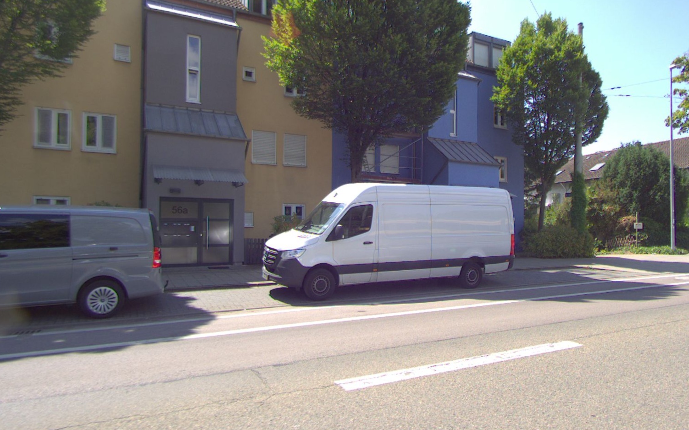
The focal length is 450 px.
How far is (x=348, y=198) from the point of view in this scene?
34.3 feet

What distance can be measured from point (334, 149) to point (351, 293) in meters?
9.65

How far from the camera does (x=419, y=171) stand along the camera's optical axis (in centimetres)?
2013

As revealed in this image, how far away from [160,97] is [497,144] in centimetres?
1612

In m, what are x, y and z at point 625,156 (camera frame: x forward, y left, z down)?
(27.55, -17.83, -3.57)

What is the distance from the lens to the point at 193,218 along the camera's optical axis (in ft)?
47.2

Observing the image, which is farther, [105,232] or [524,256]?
[524,256]

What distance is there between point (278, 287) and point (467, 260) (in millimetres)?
5013

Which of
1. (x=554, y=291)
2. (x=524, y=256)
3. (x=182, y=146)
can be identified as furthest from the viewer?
(x=524, y=256)

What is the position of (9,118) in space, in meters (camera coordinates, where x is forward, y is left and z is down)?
(14.54, 10.19, -2.84)

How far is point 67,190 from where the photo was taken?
49.7 ft

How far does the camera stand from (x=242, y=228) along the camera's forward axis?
17.5 metres

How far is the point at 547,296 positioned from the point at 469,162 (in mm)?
10848

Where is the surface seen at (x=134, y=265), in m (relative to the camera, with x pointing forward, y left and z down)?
(8.53, 3.81, 0.89)

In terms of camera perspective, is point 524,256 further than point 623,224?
No

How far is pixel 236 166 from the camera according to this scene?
14.9 metres

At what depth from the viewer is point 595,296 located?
8.88 m

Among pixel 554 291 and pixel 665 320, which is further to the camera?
pixel 554 291

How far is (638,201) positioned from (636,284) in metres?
20.3

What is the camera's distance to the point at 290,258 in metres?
9.81

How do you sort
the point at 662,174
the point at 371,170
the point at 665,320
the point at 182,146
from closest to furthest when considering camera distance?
the point at 665,320
the point at 182,146
the point at 371,170
the point at 662,174

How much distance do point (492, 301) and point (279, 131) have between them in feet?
39.5

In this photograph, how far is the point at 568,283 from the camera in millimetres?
11864
